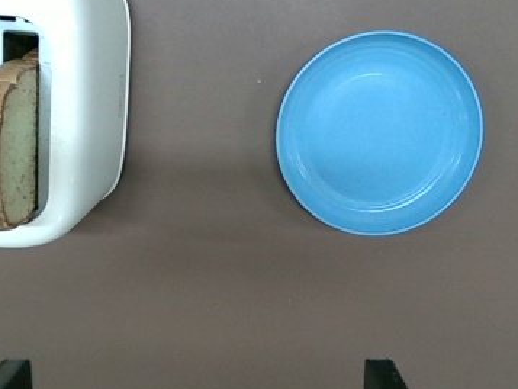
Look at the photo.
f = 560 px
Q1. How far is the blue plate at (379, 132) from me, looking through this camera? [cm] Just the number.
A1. 55.7

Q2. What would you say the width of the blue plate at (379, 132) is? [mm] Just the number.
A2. 199

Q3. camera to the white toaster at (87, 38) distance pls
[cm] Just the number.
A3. 40.8

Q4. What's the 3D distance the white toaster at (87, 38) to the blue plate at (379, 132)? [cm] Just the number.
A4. 29.8

